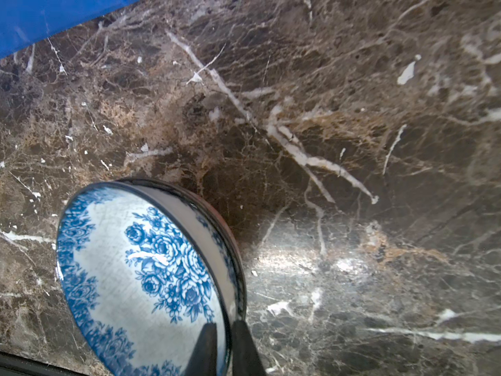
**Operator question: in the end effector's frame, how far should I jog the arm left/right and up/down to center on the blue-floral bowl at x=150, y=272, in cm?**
5.1 to the left, then 2.8 down

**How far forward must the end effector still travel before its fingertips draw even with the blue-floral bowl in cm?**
6.5

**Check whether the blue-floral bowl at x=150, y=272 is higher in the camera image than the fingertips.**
yes

